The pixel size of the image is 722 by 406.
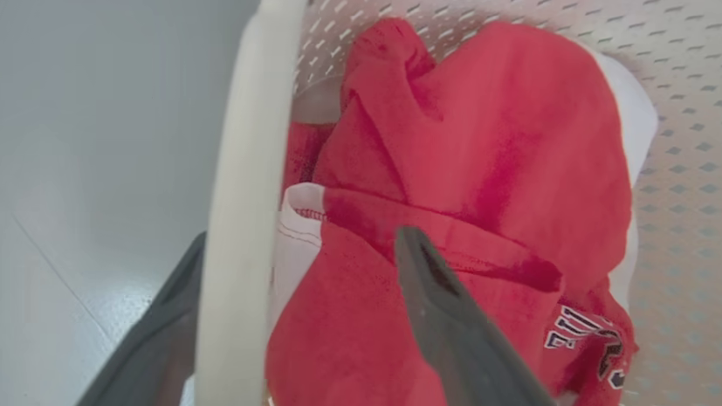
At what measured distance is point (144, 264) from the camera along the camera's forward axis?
22.7 centimetres

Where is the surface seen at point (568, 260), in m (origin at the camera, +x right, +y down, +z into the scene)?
(0.095, 0.026, 0.206)

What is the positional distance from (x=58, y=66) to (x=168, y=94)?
0.059 meters

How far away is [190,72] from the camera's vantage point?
227 millimetres

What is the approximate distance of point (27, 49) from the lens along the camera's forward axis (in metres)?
0.200

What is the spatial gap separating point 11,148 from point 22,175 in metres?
0.015

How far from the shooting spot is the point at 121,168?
0.220 metres

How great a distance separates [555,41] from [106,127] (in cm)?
23.0

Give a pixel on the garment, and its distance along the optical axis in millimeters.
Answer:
[485, 137], 184 millimeters

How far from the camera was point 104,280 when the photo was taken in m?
0.221

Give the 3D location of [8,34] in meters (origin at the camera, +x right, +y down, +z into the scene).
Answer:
(-0.187, -0.089, 0.196)

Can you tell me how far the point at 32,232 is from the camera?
0.209m

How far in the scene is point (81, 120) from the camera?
212mm

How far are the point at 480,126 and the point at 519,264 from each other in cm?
6.0

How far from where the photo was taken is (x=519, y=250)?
186mm

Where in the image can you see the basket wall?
(721, 137)
